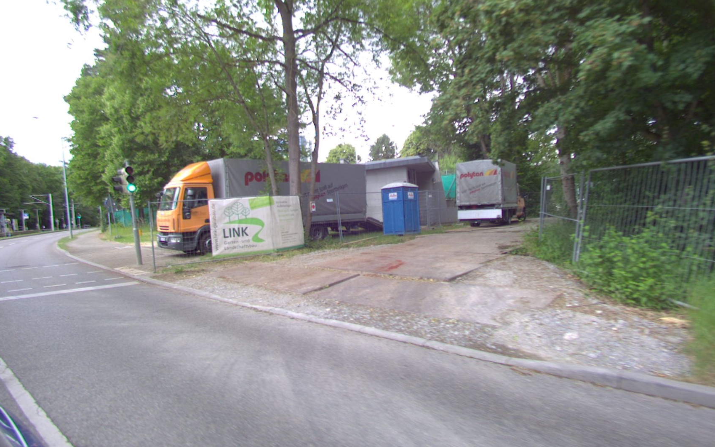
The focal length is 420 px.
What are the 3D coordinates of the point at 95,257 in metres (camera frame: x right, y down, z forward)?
(-11.05, 1.38, 17.45)

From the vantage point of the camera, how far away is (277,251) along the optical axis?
1305 cm

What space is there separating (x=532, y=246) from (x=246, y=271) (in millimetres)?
7117

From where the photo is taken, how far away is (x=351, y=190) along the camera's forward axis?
19419 mm

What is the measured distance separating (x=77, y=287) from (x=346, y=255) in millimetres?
6515

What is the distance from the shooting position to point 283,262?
11.0m

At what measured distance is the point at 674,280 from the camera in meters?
5.69

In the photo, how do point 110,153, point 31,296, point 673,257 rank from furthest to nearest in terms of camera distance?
point 110,153 > point 31,296 > point 673,257

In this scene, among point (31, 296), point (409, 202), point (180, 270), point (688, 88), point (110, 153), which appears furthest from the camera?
point (110, 153)

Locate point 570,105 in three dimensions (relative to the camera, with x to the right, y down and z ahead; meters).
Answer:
(3.01, -1.62, 6.00)

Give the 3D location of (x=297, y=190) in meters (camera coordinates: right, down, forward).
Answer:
(-2.06, -1.11, 14.45)

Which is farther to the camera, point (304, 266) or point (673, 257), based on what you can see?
point (304, 266)

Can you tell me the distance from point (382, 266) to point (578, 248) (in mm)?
3758

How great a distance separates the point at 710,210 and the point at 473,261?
13.3 feet

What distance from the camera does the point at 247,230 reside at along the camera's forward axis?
1275 centimetres

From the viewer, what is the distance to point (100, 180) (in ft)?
111

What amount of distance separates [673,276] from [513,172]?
1639 cm

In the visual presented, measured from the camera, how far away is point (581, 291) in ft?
20.7

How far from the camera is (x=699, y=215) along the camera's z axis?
19.2ft

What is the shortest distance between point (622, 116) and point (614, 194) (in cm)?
548

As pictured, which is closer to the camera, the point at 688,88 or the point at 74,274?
the point at 688,88

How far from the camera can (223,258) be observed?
12.5 m

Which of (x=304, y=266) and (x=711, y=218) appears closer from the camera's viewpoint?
(x=711, y=218)
